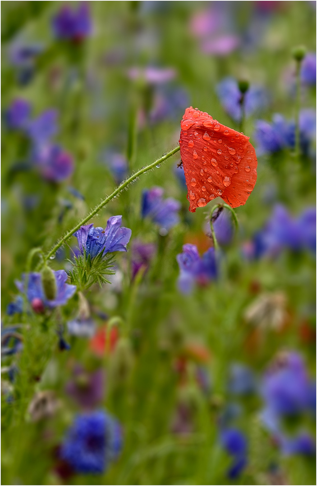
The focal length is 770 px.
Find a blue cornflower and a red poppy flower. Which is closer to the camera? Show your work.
Blue cornflower: at (92, 442), depth ≈ 45.0 cm
Red poppy flower: at (215, 161), depth ≈ 30.1 cm
Comparison: 30.1 < 45.0
Closer: red poppy flower
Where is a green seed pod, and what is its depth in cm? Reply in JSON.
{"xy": [48, 283], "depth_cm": 31.1}
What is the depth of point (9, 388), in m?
0.338
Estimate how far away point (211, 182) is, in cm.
30.0
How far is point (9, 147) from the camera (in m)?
0.585
